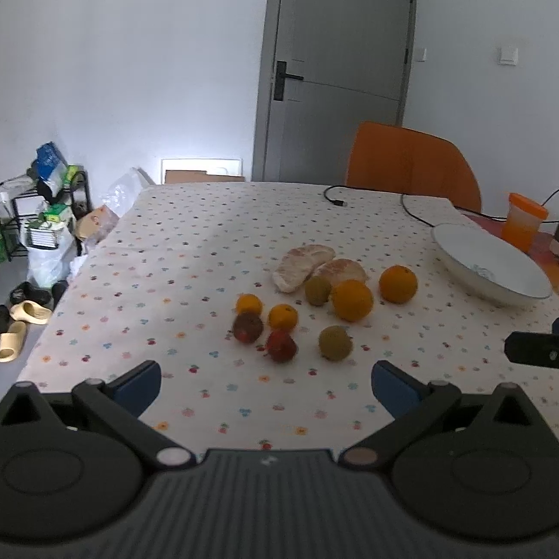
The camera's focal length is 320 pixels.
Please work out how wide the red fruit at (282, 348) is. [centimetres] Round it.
approx. 2 cm
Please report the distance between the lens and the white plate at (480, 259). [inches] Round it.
approx. 17 in
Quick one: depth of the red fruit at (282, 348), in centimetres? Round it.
approx. 24 cm
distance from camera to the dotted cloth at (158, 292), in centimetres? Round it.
approx. 31 cm
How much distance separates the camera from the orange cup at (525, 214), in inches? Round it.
approx. 19 in
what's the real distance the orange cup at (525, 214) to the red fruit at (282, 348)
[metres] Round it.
approx. 0.61 m
